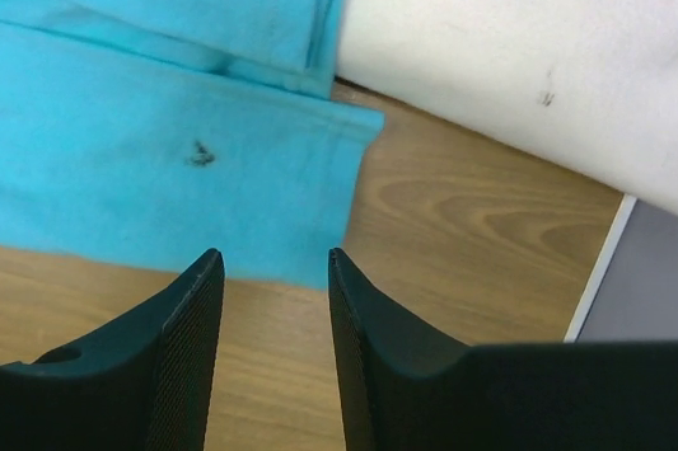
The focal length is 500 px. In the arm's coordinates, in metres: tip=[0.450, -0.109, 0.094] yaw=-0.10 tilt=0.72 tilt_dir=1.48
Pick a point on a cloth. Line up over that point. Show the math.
Cloth: at (523, 13)
Where the gripper would land: (279, 217)
Offset right in the image ≈ 0.079 m
Offset up in the image ≈ 0.074 m
Image right, in the arm's axes = (cos(yaw), sin(yaw)) = (cos(-0.10), sin(-0.10)) = (0.995, -0.100)
Image up, in the arm's axes = (-sin(yaw), cos(yaw)) = (0.100, 0.995)
Move = offset right × image right + offset up × image up = 0.079 × (0.995, -0.100) + 0.074 × (0.100, 0.995) = (0.086, 0.066) m
Target = tip + move = (0.450, -0.109) + (0.086, 0.066) = (0.536, -0.043) m
Distance to move = √(0.086² + 0.066²) = 0.108 m
Lined up before moving (within 0.02 m)? 0.108 ≥ 0.02, so no
